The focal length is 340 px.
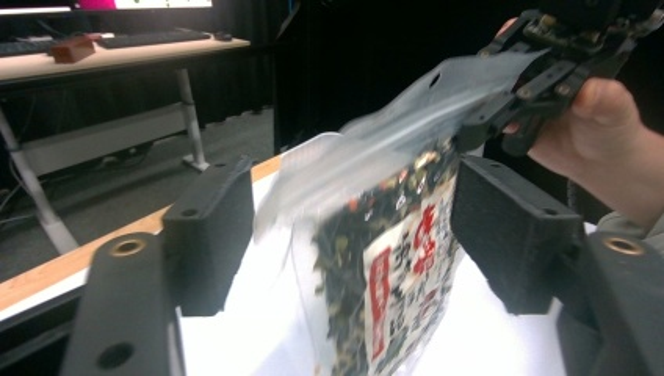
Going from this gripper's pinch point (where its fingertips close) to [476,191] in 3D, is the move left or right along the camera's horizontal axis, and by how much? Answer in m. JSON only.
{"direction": "right", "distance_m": 0.038}

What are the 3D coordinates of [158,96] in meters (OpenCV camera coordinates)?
(-1.060, -0.563, 2.069)

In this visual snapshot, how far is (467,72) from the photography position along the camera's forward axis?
0.740 ft

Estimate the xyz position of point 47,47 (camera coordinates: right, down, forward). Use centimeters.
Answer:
(-97.1, -48.0, 115.1)

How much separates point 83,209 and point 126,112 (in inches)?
24.75

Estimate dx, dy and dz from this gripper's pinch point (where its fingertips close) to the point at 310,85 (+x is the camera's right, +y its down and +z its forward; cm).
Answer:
(-9.6, -43.5, 134.4)

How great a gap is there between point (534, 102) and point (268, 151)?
2115mm

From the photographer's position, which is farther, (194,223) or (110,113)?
(110,113)

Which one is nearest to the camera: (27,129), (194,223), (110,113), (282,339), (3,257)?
(194,223)

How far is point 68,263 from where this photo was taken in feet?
1.437

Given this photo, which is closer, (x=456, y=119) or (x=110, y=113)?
(x=456, y=119)

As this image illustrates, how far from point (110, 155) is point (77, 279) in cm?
188.3

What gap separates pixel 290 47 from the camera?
147.8 centimetres

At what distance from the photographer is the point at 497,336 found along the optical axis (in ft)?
1.185

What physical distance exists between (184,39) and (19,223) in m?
1.136

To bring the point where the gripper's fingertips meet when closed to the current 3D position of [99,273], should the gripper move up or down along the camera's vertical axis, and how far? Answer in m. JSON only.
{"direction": "down", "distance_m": 0.021}

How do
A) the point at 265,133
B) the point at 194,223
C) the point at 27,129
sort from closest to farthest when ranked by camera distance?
the point at 194,223
the point at 27,129
the point at 265,133

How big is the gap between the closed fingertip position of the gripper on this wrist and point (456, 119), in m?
0.118

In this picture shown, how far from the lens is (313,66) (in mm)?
1419

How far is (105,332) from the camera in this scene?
0.051m

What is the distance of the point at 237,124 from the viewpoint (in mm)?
2634

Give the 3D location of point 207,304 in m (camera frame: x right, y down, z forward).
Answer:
(-0.029, 0.027, 0.080)

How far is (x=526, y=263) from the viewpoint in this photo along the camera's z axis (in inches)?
3.19

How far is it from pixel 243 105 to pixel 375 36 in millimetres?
1767

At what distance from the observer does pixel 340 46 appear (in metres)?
1.315

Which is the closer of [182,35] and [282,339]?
[282,339]

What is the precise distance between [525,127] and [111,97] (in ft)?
7.096
